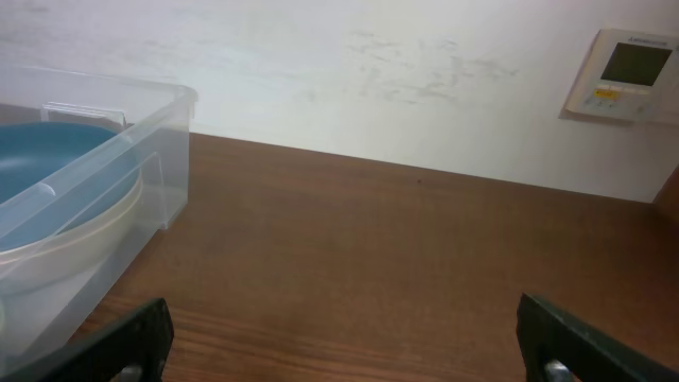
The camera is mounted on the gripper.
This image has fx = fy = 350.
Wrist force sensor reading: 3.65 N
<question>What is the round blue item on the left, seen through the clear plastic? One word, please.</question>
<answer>Bowl</answer>
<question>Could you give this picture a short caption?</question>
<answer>Bare wooden surface beside a pale wall</answer>
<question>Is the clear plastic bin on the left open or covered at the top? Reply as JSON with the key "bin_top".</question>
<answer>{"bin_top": "open"}</answer>
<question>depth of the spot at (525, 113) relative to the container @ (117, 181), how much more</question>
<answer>By about 0.289 m.</answer>
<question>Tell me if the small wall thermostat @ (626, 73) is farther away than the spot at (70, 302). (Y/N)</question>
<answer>Y</answer>
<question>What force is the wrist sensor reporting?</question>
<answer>The wrist sensor is reporting a force of 3.65 N.</answer>
